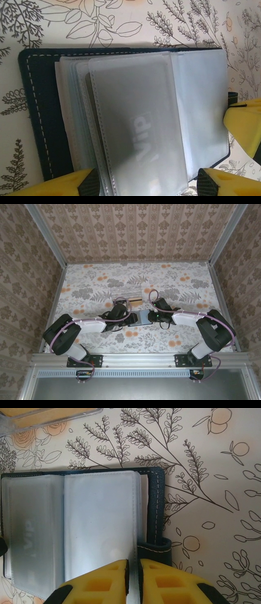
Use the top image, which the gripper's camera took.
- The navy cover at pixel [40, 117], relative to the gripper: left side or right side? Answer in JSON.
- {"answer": "left"}
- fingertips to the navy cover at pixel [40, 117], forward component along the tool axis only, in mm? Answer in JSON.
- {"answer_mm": 7}
